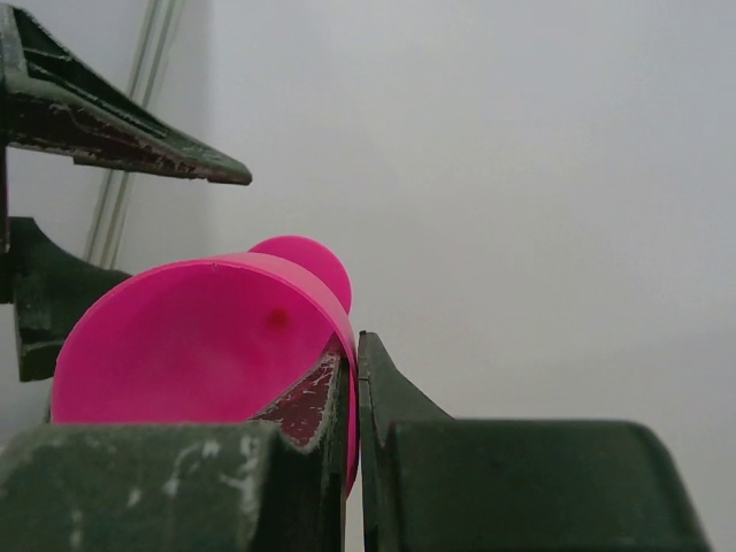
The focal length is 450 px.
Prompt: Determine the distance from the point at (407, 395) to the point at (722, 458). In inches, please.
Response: 18.4 in

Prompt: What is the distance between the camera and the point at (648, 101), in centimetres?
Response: 42.2 cm

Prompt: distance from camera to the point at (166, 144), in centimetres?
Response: 16.0 cm

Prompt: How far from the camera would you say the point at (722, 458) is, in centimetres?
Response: 40.7 cm

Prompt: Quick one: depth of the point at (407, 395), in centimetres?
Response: 9.4 cm

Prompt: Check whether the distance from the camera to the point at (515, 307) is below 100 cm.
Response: yes

